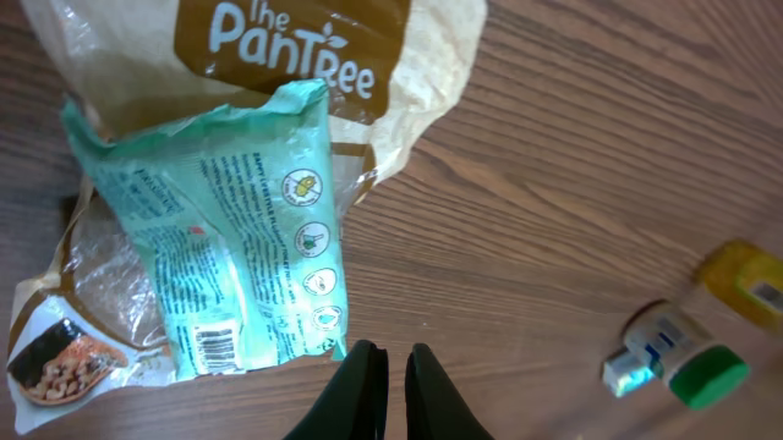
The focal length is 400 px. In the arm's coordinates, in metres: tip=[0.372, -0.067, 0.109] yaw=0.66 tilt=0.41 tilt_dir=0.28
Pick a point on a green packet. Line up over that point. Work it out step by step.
Green packet: pixel (213, 183)
Going straight down, the gripper lands at: (331, 234)
Error right in the picture ≈ -0.034 m
Error up in the picture ≈ 0.024 m
Picture right, in the arm's axes = (cos(yaw), sin(yaw)) = (cos(0.66), sin(0.66)) = (0.790, 0.613)
Picture up, in the arm's axes = (-sin(yaw), cos(yaw)) = (-0.613, 0.790)
Move = error right × picture right + error up × picture up = -0.034 × (0.790, 0.613) + 0.024 × (-0.613, 0.790) = (-0.042, -0.002) m
Goal = tip + move = (0.372, -0.067) + (-0.042, -0.002) = (0.330, -0.069) m
Distance to move = √((-0.042)² + (-0.002)²) = 0.042 m
Lined up before moving (within 0.02 m)? 0.042 ≥ 0.02, so no
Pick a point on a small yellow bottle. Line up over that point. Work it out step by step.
Small yellow bottle: pixel (740, 273)
Going straight down, the gripper lands at: (331, 234)
Error right in the picture ≈ 0.394 m
Error up in the picture ≈ -0.171 m
Picture right, in the arm's axes = (cos(yaw), sin(yaw)) = (cos(0.66), sin(0.66)) = (0.790, 0.613)
Picture up, in the arm's axes = (-sin(yaw), cos(yaw)) = (-0.613, 0.790)
Move = error right × picture right + error up × picture up = 0.394 × (0.790, 0.613) + (-0.171) × (-0.613, 0.790) = (0.416, 0.106) m
Goal = tip + move = (0.372, -0.067) + (0.416, 0.106) = (0.788, 0.039) m
Distance to move = √(0.416² + 0.106²) = 0.429 m
Lined up before moving (within 0.02 m)? 0.429 ≥ 0.02, so no
